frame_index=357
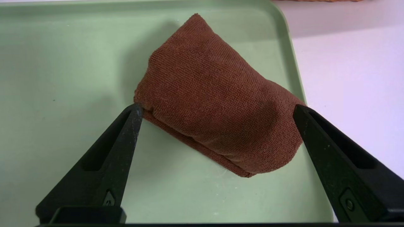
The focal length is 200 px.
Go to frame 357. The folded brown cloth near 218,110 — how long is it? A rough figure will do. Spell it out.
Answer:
Twelve centimetres.
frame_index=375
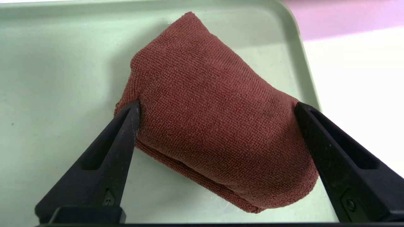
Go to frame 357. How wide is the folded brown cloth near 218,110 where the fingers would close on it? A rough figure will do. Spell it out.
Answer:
Eight centimetres.
